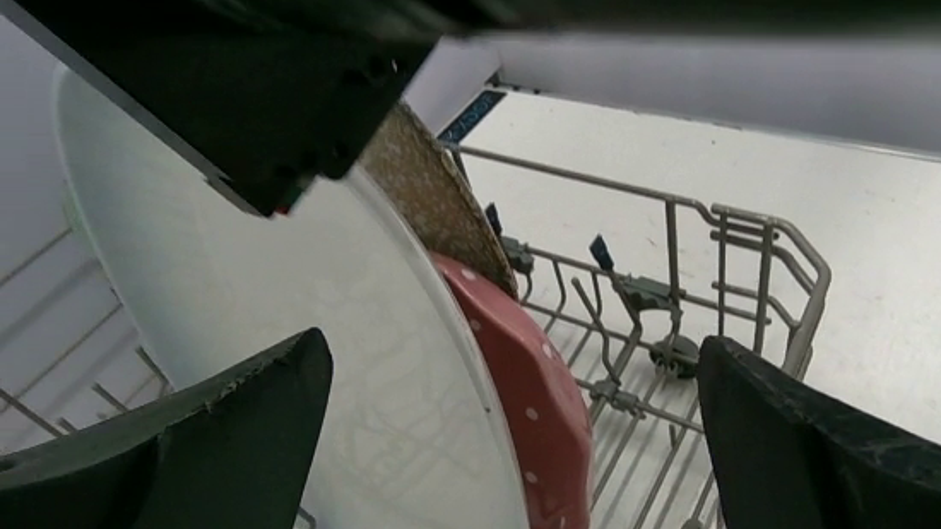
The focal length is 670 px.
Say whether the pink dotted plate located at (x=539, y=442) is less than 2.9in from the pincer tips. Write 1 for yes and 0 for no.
0
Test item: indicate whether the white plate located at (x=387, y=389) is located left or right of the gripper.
left
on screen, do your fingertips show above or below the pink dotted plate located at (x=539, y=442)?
above
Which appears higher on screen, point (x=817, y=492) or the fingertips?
the fingertips
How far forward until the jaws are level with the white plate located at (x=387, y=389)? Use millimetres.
51mm
